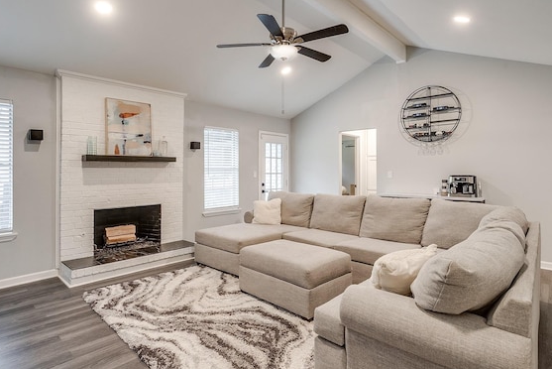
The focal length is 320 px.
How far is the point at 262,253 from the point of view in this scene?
3.15m

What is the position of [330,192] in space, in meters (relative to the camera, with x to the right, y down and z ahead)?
(1.11, 0.17, 6.59)

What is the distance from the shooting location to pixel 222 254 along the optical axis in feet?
13.0

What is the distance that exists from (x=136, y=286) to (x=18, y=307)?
1032 millimetres

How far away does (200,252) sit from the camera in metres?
4.27

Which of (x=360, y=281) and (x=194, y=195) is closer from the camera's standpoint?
(x=360, y=281)

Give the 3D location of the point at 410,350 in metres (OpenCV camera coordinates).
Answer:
(0.60, 0.74, 1.46)

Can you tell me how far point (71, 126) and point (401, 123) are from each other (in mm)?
4984

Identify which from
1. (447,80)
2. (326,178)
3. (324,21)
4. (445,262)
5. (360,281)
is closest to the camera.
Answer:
(445,262)

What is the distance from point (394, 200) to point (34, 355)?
3587 mm

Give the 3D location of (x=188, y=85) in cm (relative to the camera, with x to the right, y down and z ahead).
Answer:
(-134, -152, 492)

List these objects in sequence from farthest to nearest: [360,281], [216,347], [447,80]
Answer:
[447,80] → [360,281] → [216,347]

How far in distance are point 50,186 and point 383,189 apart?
5.04 metres

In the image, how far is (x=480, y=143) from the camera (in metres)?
4.86

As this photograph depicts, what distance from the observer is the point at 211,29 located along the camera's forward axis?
3.83 metres

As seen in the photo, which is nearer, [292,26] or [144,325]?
[144,325]

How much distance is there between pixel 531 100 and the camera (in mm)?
4405

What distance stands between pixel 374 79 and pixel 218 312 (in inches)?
191

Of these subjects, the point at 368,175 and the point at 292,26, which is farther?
the point at 368,175

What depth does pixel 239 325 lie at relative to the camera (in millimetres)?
2635

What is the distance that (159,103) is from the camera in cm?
484

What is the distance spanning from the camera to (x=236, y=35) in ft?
13.3

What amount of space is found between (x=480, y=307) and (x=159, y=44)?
4004mm
